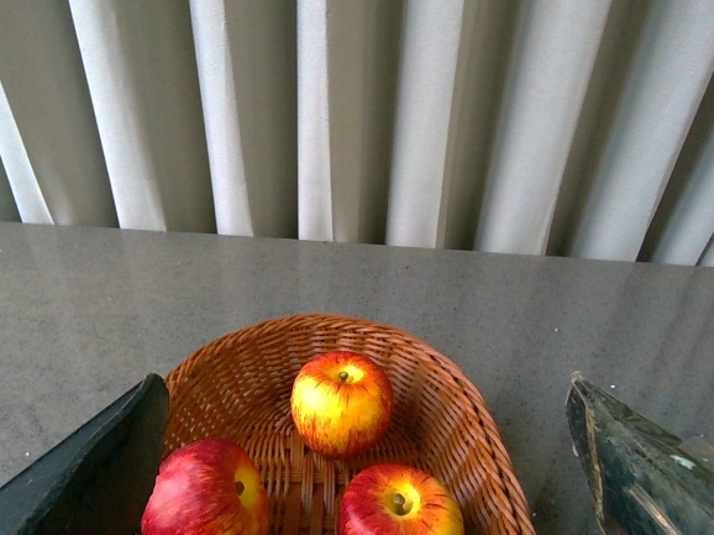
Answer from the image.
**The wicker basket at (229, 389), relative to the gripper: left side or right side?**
Left

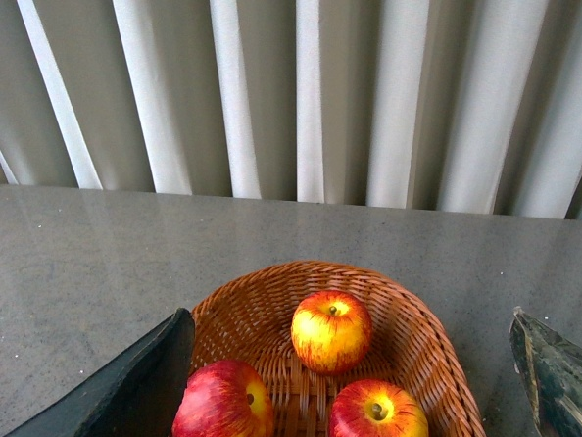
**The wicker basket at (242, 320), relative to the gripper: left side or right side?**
Left

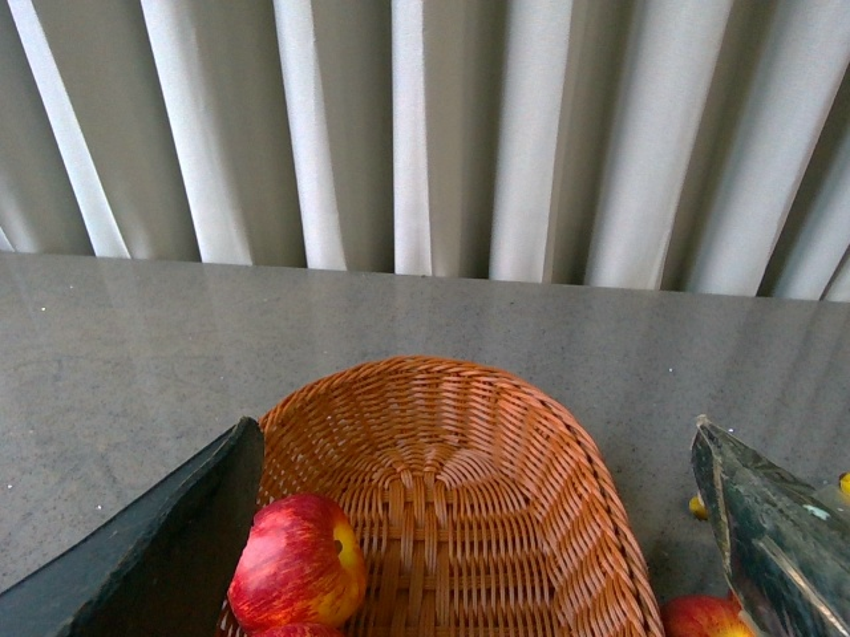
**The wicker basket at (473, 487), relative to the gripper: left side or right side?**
Right

